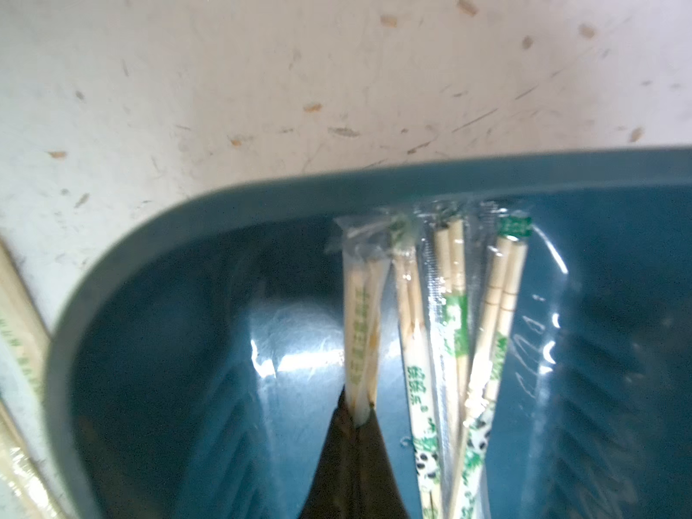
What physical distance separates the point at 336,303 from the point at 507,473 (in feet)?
0.410

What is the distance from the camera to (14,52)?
94 mm

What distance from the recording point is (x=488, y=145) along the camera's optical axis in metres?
0.105

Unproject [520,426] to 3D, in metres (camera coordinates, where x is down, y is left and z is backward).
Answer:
(0.076, -0.085, -0.139)

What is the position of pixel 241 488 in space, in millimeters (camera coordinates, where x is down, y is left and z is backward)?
(89, 43, -123)

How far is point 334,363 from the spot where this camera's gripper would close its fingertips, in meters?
0.032

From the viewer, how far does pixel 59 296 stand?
11.8 cm

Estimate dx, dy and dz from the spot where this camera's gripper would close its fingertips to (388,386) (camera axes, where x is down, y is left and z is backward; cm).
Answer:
(0.4, -1.6, -3.5)

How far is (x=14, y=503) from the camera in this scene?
0.148 meters

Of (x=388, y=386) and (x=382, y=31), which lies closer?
(x=382, y=31)

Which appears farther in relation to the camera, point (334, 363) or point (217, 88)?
point (334, 363)

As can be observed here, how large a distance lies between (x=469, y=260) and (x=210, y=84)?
0.107m

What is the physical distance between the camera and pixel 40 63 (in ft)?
0.312

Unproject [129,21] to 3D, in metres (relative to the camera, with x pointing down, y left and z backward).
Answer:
(-0.070, 0.068, -0.092)

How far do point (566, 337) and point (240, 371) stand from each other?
13.8cm

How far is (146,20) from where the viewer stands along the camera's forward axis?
92 millimetres

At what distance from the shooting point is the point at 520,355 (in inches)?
5.02

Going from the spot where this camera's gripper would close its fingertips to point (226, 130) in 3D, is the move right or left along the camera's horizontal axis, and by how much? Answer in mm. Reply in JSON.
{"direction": "left", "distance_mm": 44}

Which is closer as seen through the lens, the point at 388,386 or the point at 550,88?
the point at 550,88

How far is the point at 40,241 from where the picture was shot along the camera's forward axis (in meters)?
0.111

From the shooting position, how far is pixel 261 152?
0.104 meters

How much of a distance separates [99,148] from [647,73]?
0.193m

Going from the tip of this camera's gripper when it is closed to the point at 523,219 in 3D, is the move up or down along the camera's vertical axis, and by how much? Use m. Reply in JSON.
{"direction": "up", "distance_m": 0.063}

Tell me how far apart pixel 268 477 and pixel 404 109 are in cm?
16.0

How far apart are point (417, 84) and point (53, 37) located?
4.59 inches
